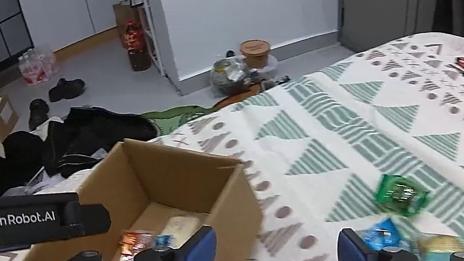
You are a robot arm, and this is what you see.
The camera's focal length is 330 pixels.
To move the pale wrapped pastry away from the middle of the image, do I slide it left or right?
Right
If we cropped this photo down to only its right half, would the pale wrapped pastry still be in it?
Yes
Which of the green packet at <400, 194> or the pale wrapped pastry survives longer if the picture is cropped downward from its top?
The pale wrapped pastry
